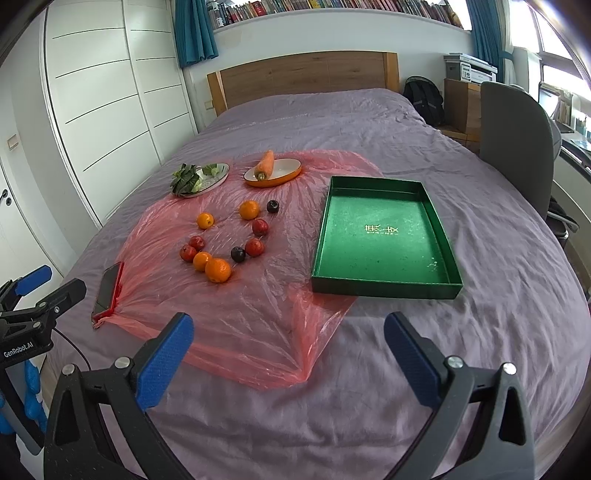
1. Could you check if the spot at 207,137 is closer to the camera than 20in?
no
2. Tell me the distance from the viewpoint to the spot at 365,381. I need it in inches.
8.3in
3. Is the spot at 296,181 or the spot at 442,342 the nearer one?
the spot at 442,342
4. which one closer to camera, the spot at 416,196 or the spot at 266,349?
the spot at 266,349
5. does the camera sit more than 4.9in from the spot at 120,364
no
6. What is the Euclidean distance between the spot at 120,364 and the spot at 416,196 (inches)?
22.0in
